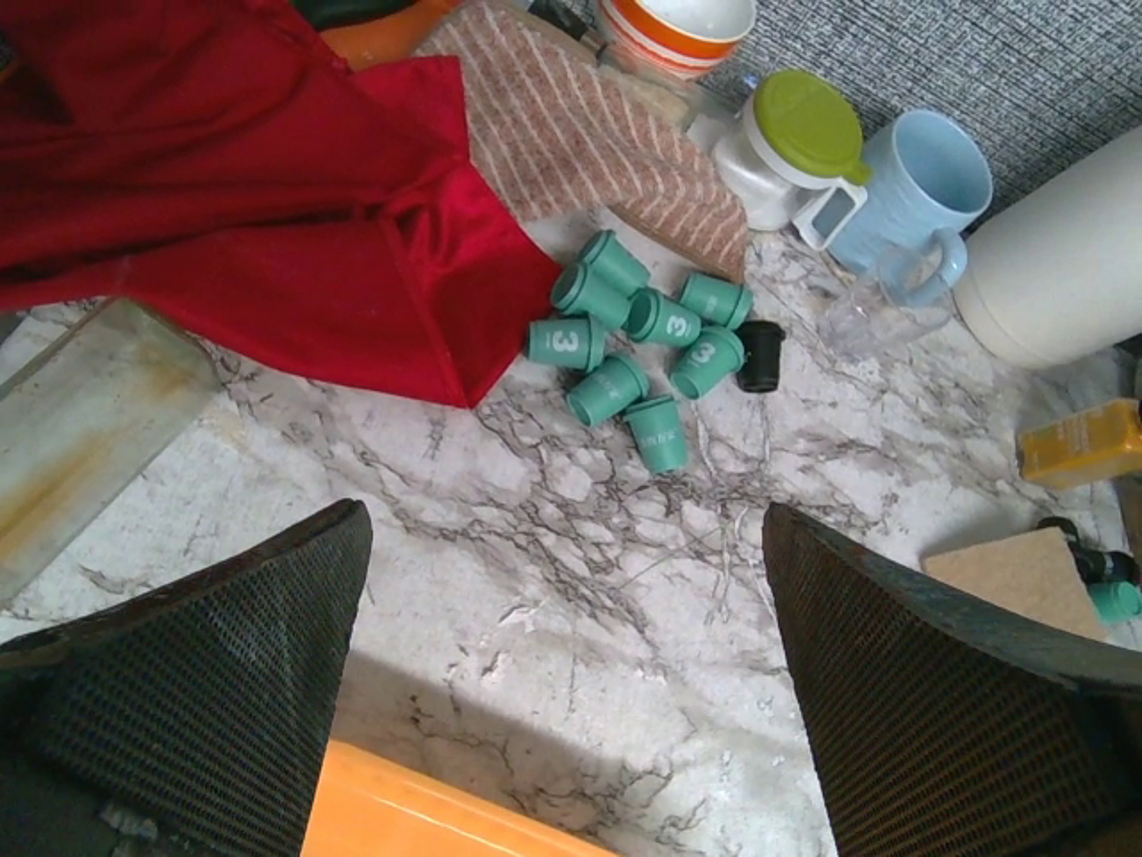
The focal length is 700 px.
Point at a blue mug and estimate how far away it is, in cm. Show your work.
Position in the image: (930, 186)
Edge pixels: (870, 183), (973, 220)
Apparent size = √((973 − 870)² + (220 − 183)²) = 109 px
Physical size ≈ 7.5 cm
Distance = focal length × physical size ÷ apparent size = 700 × 7.5 ÷ 109 = 48.2 cm
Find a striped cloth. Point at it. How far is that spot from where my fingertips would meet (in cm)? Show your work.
Where the fingertips would meet: pixel (541, 515), depth ≈ 15.0 cm
Striped cloth: pixel (564, 143), depth ≈ 43.5 cm
Forward = object depth − fingertip depth = 43.5 − 15.0 = 28.5 cm
Right of the fingertips ≈ 0.3 cm
Down from the fingertips ≈ -19.7 cm
Total distance = √(forward² + right² + down²) = √(28.5² + 0.3² + (-19.7)²) = 34.6 cm
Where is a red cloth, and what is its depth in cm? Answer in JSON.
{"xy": [298, 206], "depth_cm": 37.8}
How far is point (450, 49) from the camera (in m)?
0.437
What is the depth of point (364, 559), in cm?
15.0
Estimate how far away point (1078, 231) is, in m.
0.489
